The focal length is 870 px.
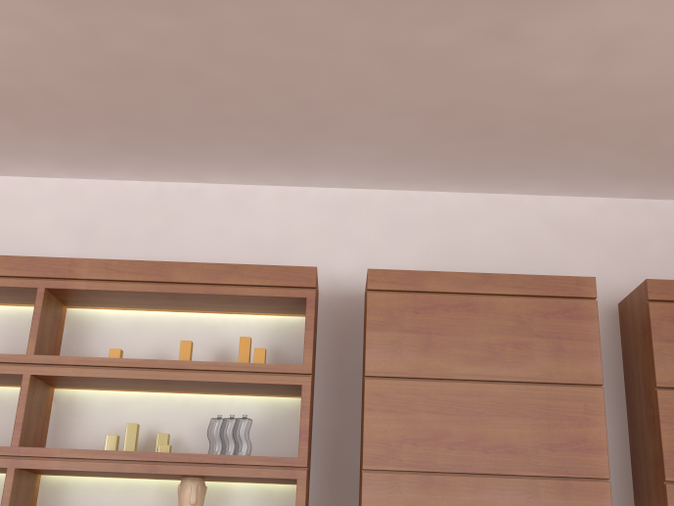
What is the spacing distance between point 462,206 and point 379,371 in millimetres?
991

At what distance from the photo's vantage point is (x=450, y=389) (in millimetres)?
3281

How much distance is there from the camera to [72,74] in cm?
307

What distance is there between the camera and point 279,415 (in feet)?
11.6

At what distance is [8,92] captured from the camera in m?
3.21

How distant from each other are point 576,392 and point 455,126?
111 cm

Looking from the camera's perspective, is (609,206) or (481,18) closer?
(481,18)

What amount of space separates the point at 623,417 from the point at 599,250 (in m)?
0.73

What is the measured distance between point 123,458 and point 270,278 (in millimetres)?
857

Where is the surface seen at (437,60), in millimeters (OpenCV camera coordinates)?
(337, -646, 2880)

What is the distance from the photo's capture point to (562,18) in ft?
8.62

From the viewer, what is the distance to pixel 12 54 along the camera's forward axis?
2950mm

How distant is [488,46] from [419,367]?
4.04ft

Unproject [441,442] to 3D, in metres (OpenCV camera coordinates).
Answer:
(0.38, 0.70, 3.22)

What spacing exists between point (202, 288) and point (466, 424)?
44.7 inches

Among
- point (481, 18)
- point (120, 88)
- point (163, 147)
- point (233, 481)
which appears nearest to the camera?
point (481, 18)

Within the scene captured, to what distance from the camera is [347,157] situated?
11.9 ft

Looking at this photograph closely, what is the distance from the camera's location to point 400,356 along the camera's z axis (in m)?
3.32

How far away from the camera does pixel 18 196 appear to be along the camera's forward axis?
12.9 ft

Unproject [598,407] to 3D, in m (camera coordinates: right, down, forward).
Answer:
(0.97, 0.58, 3.26)

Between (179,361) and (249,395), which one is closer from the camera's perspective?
(179,361)

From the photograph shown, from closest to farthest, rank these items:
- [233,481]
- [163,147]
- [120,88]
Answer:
[120,88] → [233,481] → [163,147]

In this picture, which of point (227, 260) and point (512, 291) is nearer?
point (512, 291)
